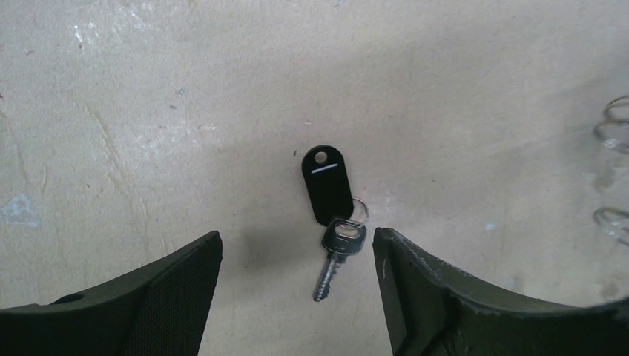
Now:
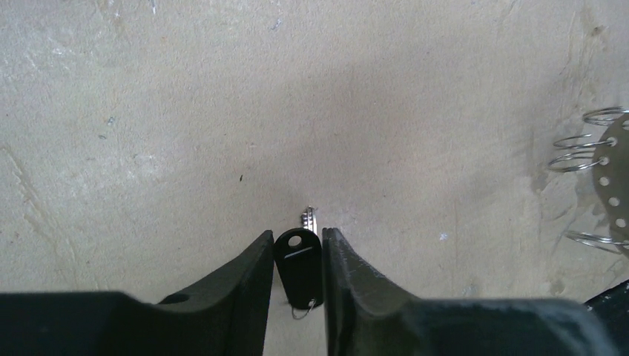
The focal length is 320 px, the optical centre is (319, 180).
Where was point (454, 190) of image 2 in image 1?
[507, 180]
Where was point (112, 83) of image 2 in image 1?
[183, 57]
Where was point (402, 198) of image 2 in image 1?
[451, 184]
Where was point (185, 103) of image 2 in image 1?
[248, 78]
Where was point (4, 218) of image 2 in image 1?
[92, 175]
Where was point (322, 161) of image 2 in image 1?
[374, 142]
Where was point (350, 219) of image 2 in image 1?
[396, 201]
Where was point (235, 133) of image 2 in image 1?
[292, 110]
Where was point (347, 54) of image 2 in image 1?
[408, 34]
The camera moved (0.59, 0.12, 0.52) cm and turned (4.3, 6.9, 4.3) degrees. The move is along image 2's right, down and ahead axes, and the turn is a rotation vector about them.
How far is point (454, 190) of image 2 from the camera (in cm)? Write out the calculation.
Same point in image 1: (507, 180)
Lens distortion: small
Corrected for the turn = (507, 180) rotated by (-4.3, -6.9, -4.3) degrees = (459, 191)
Disparity in x = 459 - 454 = 5 px, too small to triangulate
Depth by eye ≈ 19.5 cm
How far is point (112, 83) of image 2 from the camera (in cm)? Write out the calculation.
Same point in image 1: (183, 57)
Lens distortion: small
Corrected for the turn = (183, 57) rotated by (-4.3, -6.9, -4.3) degrees = (131, 89)
Disparity in x = 131 - 112 = 19 px
Pixels from centre = 131 - 319 = -188 px
Depth = (focal length * move right - pixels from centre * move ahead) / disparity = (320 * 0.59 - (-188) * 0.52) / 19 = (188.8 - (-97.76)) / 19 = 286.56 / 19 = 15.1 cm
